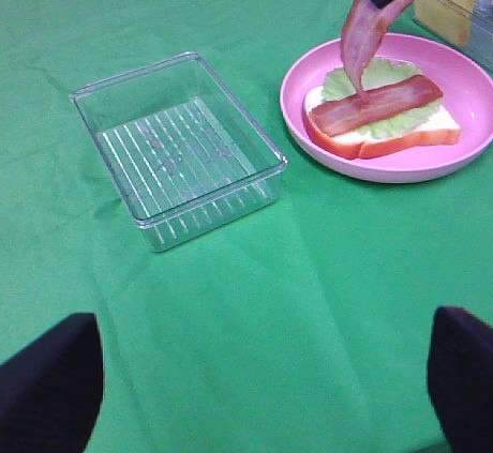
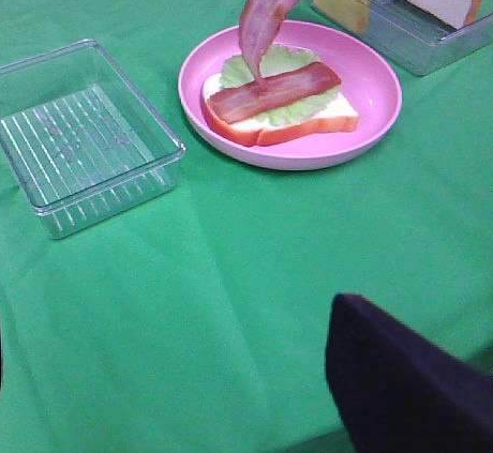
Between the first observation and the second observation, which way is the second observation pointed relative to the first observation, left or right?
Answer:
right
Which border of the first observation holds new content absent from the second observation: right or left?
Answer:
left
